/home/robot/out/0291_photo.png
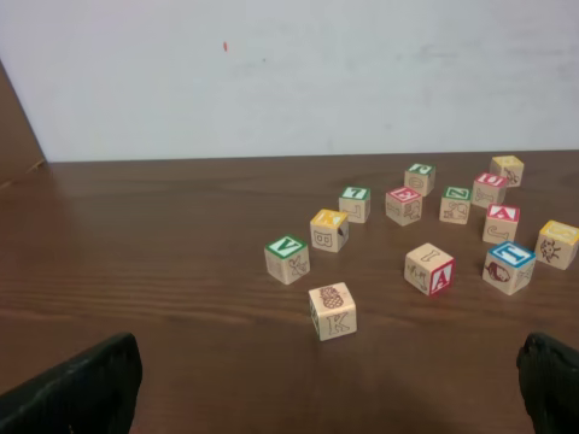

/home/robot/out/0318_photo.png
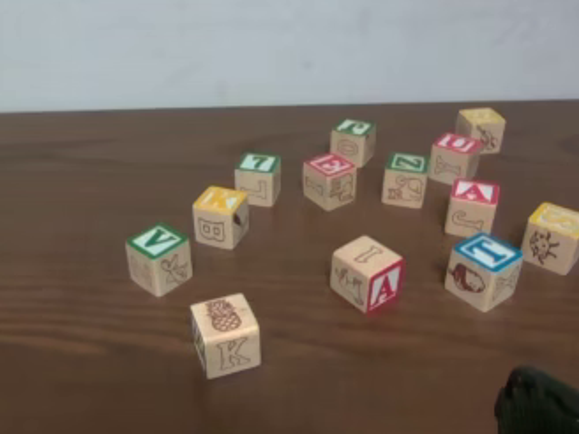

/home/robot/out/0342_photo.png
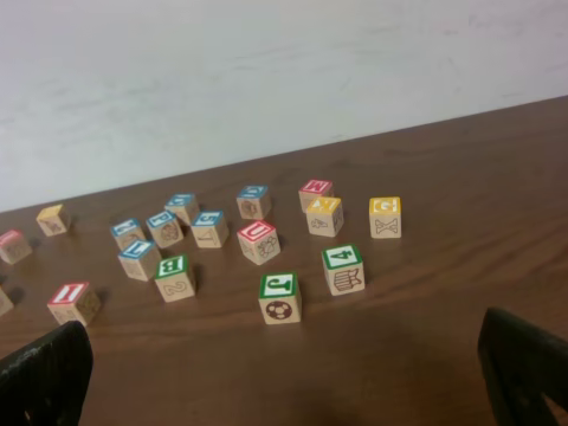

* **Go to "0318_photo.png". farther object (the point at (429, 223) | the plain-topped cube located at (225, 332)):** the point at (429, 223)
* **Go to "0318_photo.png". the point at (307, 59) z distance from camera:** 594 mm
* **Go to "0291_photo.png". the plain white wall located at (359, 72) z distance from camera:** 551 mm
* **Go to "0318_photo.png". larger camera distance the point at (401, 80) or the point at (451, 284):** the point at (401, 80)
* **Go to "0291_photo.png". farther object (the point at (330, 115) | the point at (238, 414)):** the point at (330, 115)
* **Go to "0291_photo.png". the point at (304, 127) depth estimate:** 607 mm
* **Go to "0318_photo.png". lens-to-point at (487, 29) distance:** 586 mm
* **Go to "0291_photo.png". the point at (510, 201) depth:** 446 mm
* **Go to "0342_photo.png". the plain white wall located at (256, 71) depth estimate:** 560 mm
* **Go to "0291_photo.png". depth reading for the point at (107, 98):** 639 mm
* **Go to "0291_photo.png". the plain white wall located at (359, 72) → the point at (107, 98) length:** 392 mm
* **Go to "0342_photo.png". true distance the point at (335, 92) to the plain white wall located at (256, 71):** 124 mm
